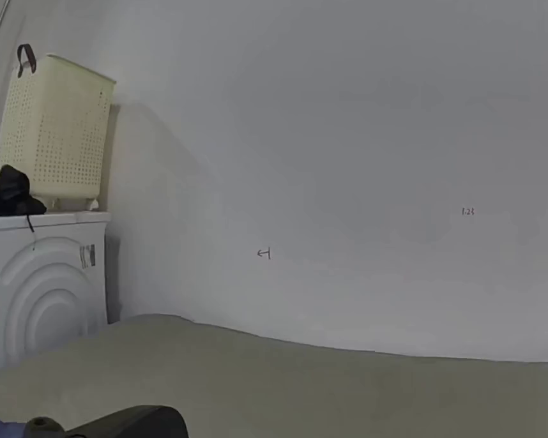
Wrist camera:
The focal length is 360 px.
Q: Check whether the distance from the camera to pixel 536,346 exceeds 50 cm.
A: yes
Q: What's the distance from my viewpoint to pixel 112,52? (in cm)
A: 144.0
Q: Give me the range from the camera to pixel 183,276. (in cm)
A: 129.8
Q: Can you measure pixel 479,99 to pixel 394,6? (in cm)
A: 44.3
